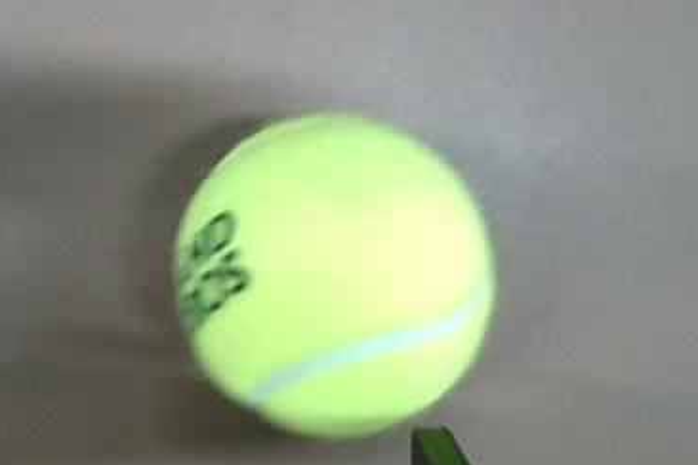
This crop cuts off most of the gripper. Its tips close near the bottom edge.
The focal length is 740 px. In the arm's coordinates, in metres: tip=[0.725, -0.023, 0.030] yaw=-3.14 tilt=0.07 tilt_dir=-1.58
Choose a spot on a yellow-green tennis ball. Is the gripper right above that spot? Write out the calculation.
Yellow-green tennis ball: pixel (336, 265)
Where the gripper would land: (203, 398)
Error right in the picture ≈ 0.027 m
Error up in the picture ≈ 0.046 m
Picture right, in the arm's axes = (cos(yaw), sin(yaw)) = (cos(-3.14), sin(-3.14)) = (-1.000, -0.002)
Picture up, in the arm's axes = (-sin(yaw), cos(yaw)) = (0.002, -1.000)
Move = error right × picture right + error up × picture up = 0.027 × (-1.000, -0.002) + 0.046 × (0.002, -1.000) = (-0.027, -0.046) m
New position = tip + move = (0.725, -0.023) + (-0.027, -0.046) = (0.698, -0.069) m
Distance to move = √((-0.027)² + (-0.046)²) = 0.053 m
Lined up (within 0.02 m)? 0.053 ≥ 0.02, so no
